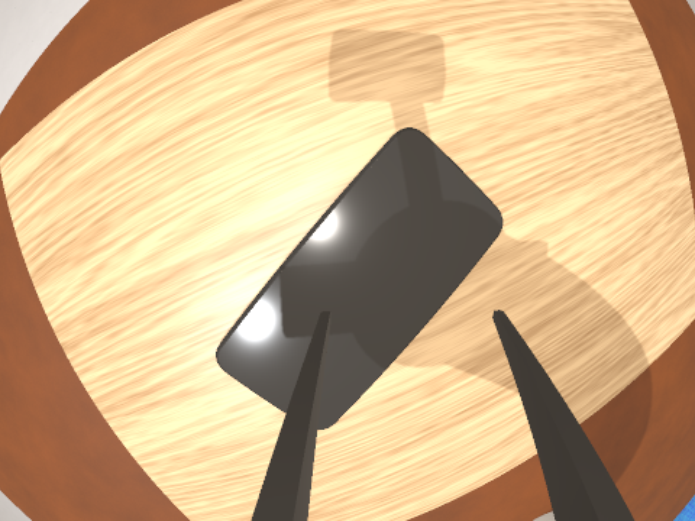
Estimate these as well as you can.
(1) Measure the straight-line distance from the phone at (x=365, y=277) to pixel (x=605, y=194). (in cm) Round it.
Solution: 17cm
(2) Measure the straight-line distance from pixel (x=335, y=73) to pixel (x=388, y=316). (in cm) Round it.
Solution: 12cm
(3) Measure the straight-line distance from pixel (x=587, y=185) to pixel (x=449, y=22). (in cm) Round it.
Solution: 13cm
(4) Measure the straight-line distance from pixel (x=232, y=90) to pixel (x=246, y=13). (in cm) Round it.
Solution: 4cm
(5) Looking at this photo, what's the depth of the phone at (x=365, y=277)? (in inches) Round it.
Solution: 6in
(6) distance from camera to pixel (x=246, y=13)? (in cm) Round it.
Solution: 14cm
